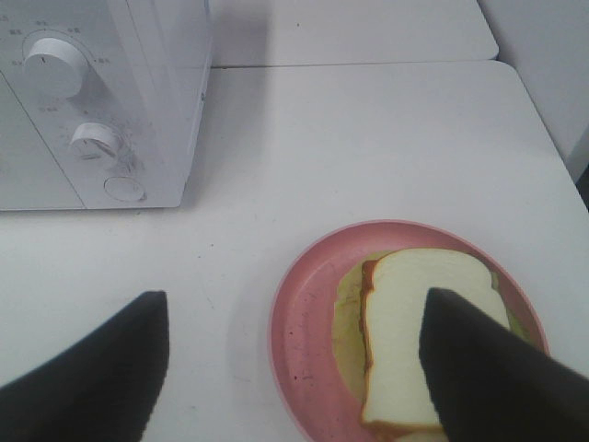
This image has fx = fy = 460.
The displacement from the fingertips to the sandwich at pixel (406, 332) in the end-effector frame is 8.3 cm right, 13.1 cm down and 17.1 cm forward.
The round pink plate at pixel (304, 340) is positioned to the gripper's right.
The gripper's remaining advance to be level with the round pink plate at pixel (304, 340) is 21.0 cm.
